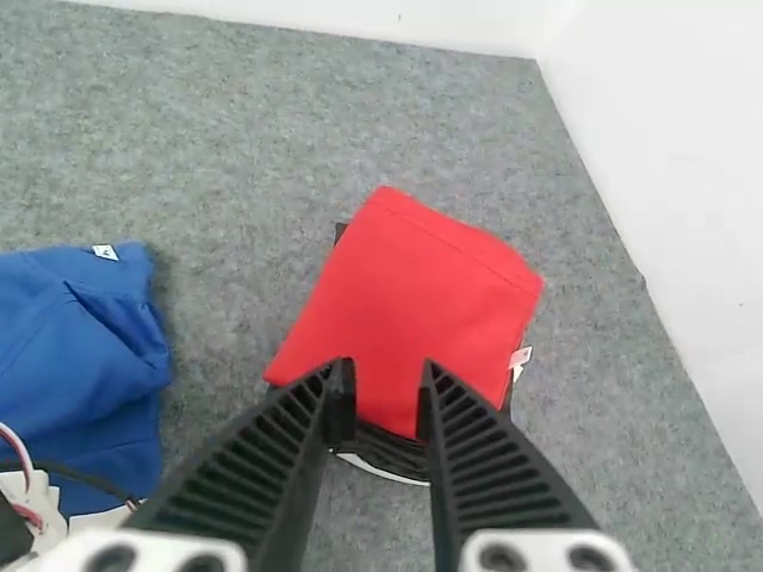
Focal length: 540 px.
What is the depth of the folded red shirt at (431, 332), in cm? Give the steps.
True span ≈ 13.4 cm
Endpoints: (320, 279), (507, 368)
Span in the image = √((507 - 320)² + (368 - 279)²) = 207 px
Distance from the camera = focal length × true span / span in the image = 540 × 13.4 / 207 = 35.0 cm
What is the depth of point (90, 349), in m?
0.318
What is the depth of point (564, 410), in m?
0.417
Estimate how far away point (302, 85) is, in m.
0.490
